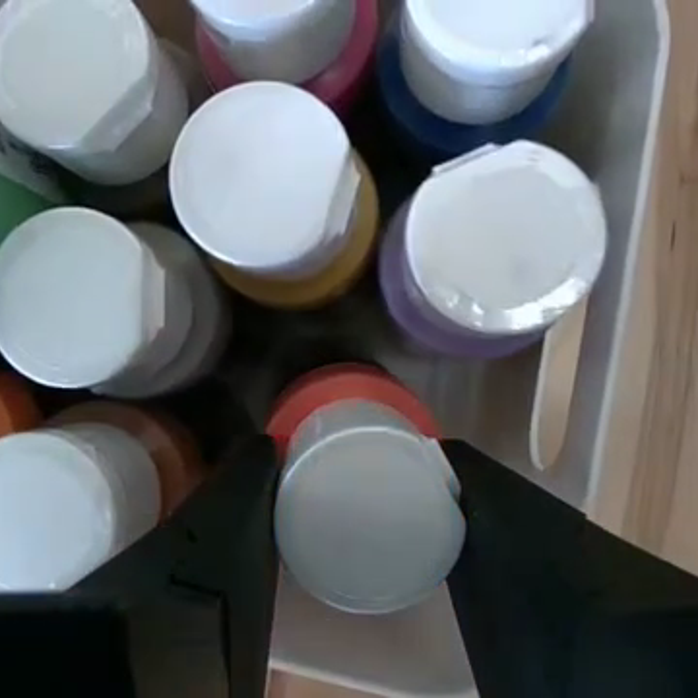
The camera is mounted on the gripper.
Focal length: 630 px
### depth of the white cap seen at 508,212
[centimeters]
8.4 cm

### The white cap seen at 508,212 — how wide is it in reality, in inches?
1.0 in

